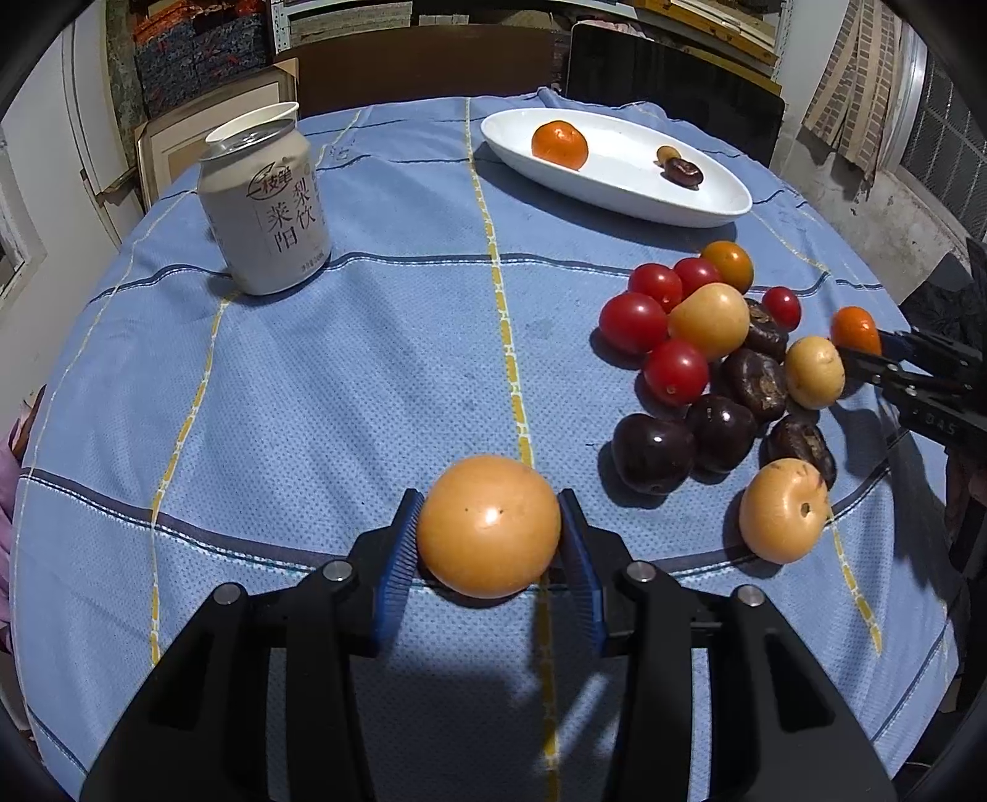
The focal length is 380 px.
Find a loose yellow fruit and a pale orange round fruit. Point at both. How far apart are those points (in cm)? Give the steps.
Loose yellow fruit: pixel (784, 511), depth ≈ 10.1 cm
Pale orange round fruit: pixel (489, 526), depth ≈ 9.6 cm
Difference across the image ≈ 10.6 cm
Depth difference = 10.1 − 9.6 = 0.5 cm
Distance = √(difference across the image² + depth difference²) = √(10.6² + 0.5²) = 10.6 cm
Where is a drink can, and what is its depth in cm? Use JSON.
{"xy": [266, 207], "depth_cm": 14.0}
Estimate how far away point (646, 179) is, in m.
0.290
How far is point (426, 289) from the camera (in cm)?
18.8
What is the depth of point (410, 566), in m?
0.100
